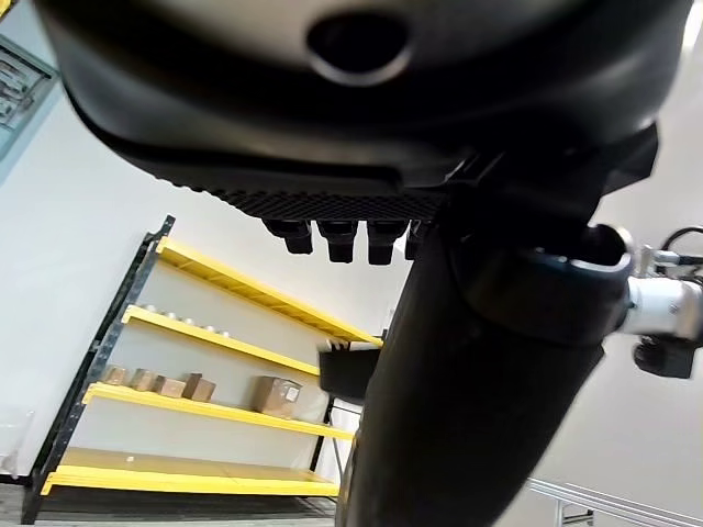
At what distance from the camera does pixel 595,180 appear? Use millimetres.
Along the camera's viewing axis, pixel 595,180 is 63 mm out.
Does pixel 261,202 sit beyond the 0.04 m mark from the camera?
yes
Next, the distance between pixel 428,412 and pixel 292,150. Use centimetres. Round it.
Measured in 3D, the distance from pixel 428,412 to pixel 292,150 is 6 cm.
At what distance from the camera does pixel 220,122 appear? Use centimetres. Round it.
Pixel 220,122 is at a depth of 5 cm.
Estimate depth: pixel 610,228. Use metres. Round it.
Pixel 610,228 sits 0.07 m from the camera.
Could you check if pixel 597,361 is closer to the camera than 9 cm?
yes
